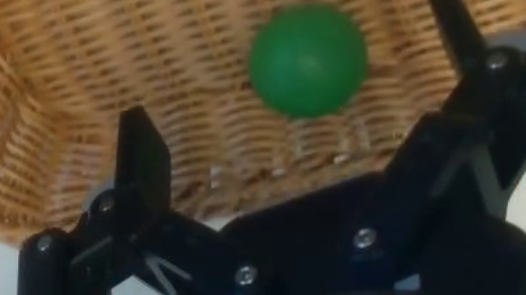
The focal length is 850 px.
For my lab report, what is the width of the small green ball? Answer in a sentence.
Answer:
It's about 4.3 cm across.
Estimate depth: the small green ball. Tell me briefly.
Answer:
Maybe 30.8 cm.
